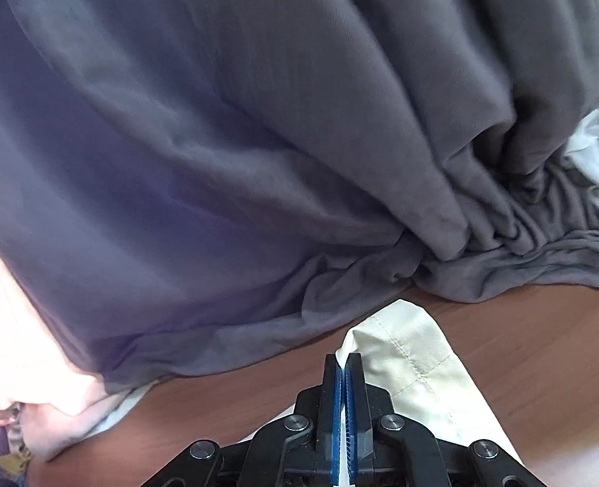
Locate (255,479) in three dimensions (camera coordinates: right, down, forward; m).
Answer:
(-0.012, 0.052, 0.053)

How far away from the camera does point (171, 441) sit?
29.9 centimetres

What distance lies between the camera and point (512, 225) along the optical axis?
0.232m

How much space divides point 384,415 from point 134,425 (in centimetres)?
44.1

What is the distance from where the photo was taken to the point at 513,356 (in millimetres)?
212

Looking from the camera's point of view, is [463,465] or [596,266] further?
[596,266]

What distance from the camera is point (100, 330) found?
28.7 centimetres

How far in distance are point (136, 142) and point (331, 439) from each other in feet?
0.692

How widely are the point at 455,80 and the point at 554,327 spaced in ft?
0.807

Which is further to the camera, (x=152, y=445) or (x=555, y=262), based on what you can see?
(x=152, y=445)

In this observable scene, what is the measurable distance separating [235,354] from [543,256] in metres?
0.373

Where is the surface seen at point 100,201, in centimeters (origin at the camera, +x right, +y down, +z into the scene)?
(-20.0, -4.7, 25.3)

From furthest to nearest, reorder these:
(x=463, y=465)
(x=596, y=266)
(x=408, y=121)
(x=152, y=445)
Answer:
(x=152, y=445), (x=596, y=266), (x=408, y=121), (x=463, y=465)

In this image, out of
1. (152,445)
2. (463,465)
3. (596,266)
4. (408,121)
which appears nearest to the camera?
(463,465)

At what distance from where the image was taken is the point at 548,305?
0.748 ft

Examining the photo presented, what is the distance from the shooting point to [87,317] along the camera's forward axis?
0.888 ft

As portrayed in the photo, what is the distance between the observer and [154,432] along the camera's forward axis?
12.59 inches

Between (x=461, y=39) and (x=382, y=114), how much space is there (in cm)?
6.7

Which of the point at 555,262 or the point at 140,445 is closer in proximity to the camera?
the point at 555,262

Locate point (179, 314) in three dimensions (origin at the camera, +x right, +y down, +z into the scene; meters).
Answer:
(-0.141, 0.078, 0.326)

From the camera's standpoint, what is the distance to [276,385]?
1.014ft

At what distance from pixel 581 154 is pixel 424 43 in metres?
0.196

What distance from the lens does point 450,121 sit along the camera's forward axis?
15.7cm
